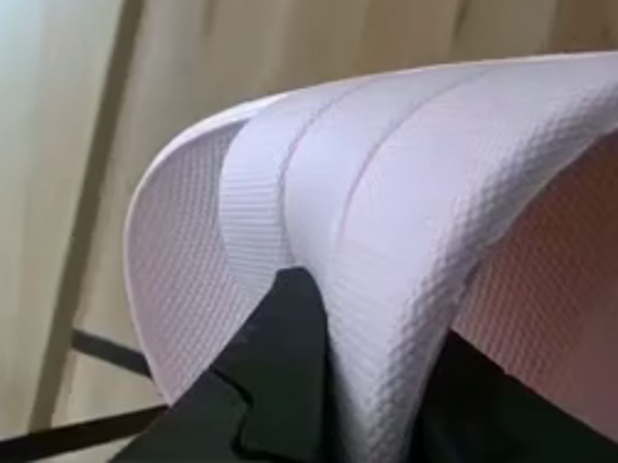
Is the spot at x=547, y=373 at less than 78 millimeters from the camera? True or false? False.
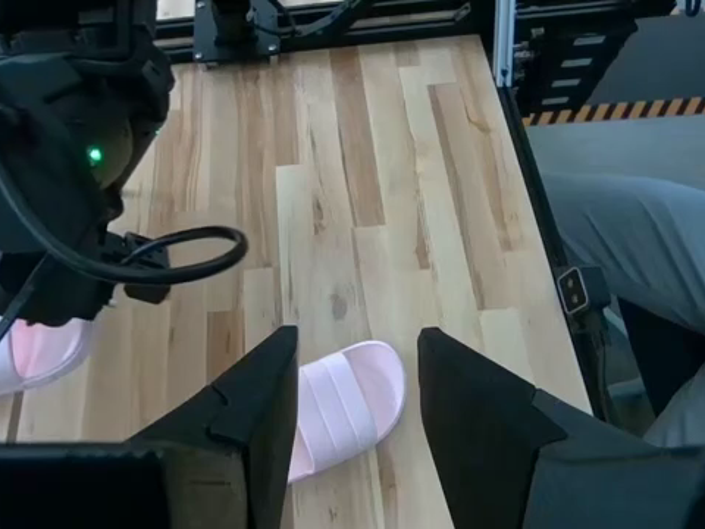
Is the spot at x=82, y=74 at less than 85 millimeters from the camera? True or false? False.
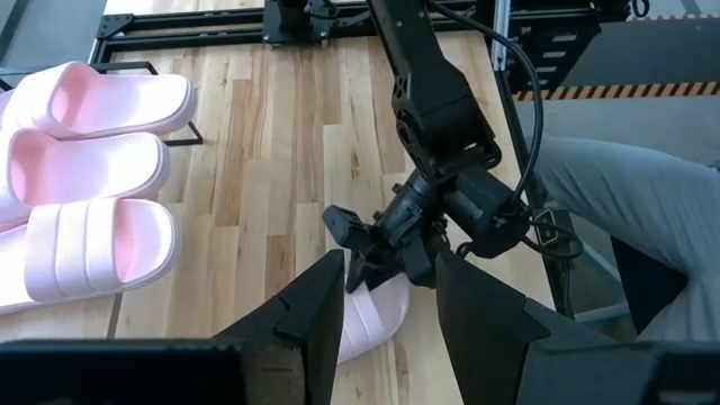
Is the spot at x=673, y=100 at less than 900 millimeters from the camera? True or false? False.
